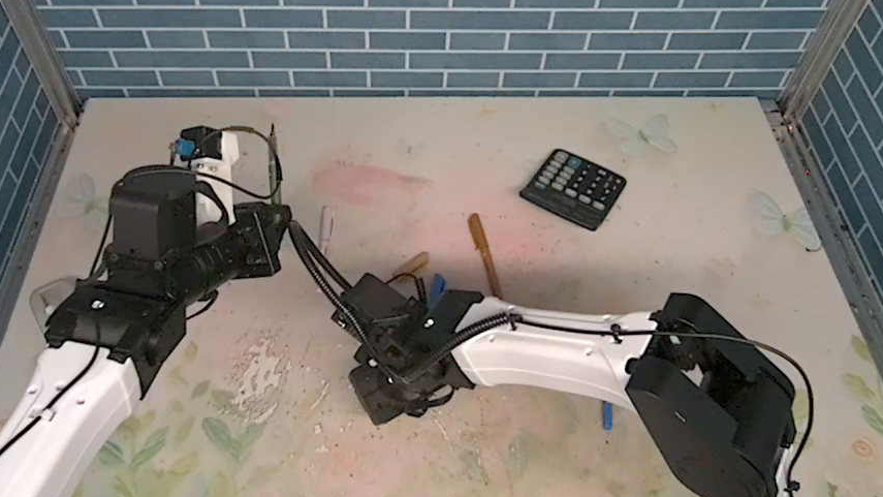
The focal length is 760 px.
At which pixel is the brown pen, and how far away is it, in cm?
(477, 233), 107.2 cm
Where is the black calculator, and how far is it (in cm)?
(580, 190), 110.2 cm
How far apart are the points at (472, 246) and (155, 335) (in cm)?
57.7
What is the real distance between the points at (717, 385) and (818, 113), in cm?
84.9
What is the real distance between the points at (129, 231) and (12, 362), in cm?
50.7
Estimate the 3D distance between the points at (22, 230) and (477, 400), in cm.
71.9
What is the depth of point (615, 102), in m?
1.271
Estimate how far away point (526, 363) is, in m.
0.614
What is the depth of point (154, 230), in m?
0.579
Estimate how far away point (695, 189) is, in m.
1.136
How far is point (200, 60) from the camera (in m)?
1.205
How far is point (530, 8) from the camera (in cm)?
113.1
